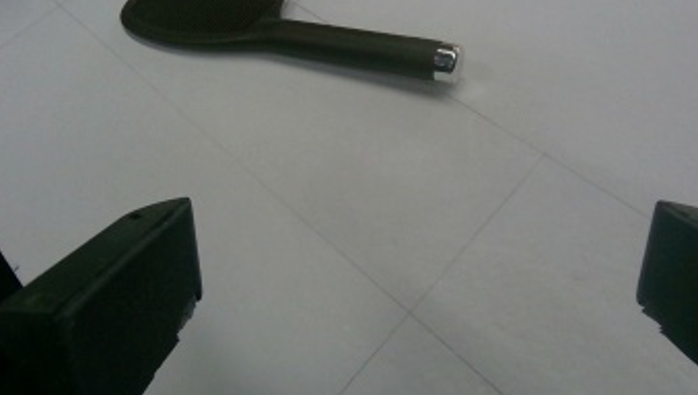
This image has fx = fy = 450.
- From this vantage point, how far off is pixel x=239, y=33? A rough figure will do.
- 0.25 metres from the camera.
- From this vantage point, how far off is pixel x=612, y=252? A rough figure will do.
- 0.17 metres from the camera.
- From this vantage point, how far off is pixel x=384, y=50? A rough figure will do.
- 0.21 metres from the camera.
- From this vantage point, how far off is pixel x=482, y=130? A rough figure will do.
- 0.21 metres from the camera.
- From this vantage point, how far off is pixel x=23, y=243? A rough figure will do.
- 0.23 metres from the camera.
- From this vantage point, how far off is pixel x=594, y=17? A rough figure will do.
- 0.22 metres from the camera.
